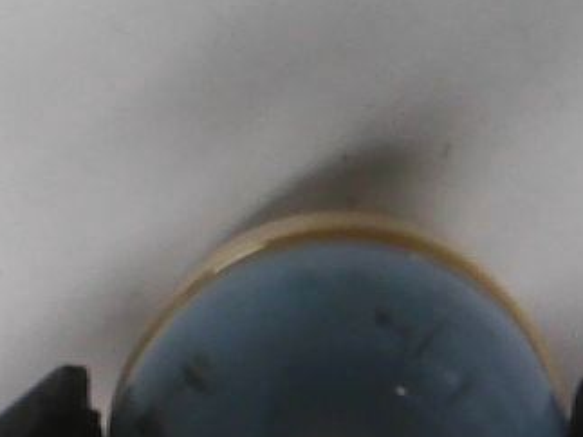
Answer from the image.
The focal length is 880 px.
### Need depth of the spot at pixel (98,230) from the camera. In centimetres, please. Round it.
Around 16 centimeters.

### Tell me the distance from the viewpoint to the spot at pixel (582,349). In centimetres, please. Round it.
I'd say 16 centimeters.

### What's the depth of the spot at pixel (230,297) in this frame (centimetres)? Round it.
I'd estimate 10 centimeters.

### Say whether the spot at pixel (15,436) sits closer to the lens than the spot at pixel (80,353) does. Reply YES or NO.
YES.

### Find the depth of the spot at pixel (260,255). In centimetres, please. Round it.
Roughly 11 centimeters from the viewpoint.

### Distance, the spot at pixel (230,297) to the spot at pixel (582,349) (centimetres)? Round it.
My estimate is 8 centimeters.

### Compute the depth of the spot at pixel (316,315) in camera coordinates. In centimetres, please. Round it.
The spot at pixel (316,315) sits about 10 centimeters away.

### Distance of the spot at pixel (15,436) relative to the spot at pixel (98,230) (centimetres)? Round it.
About 7 centimeters.

